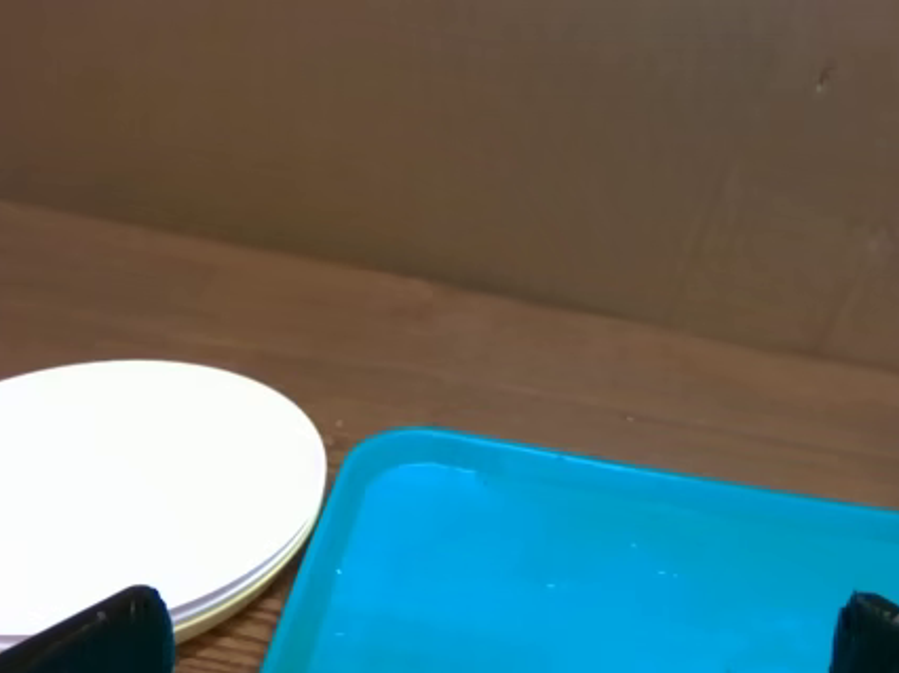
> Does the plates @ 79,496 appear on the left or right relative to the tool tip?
left
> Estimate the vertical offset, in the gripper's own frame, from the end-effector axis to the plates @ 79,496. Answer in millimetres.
down: 114
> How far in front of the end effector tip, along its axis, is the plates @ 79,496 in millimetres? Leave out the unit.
188
